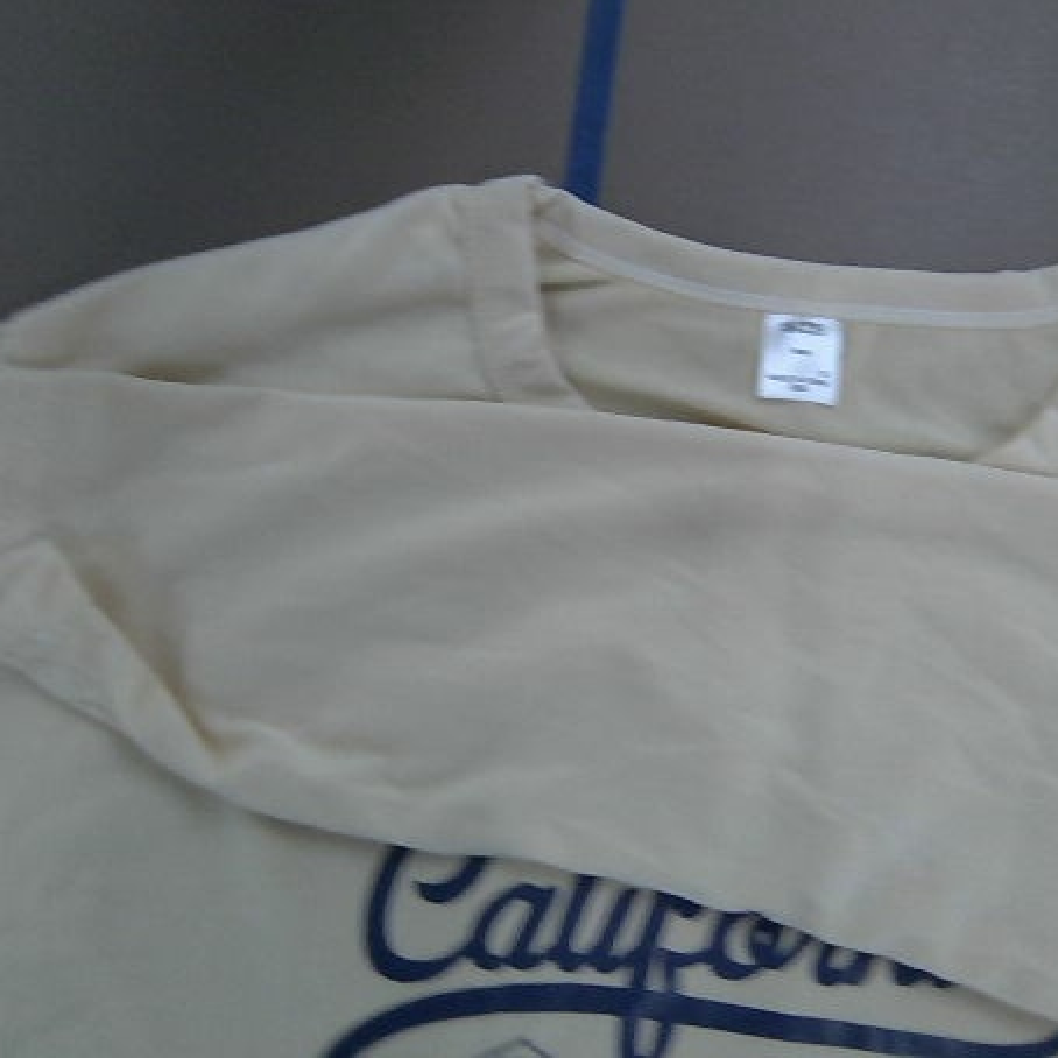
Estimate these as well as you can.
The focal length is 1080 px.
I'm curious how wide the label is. 21 mm
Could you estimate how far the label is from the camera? 293 mm
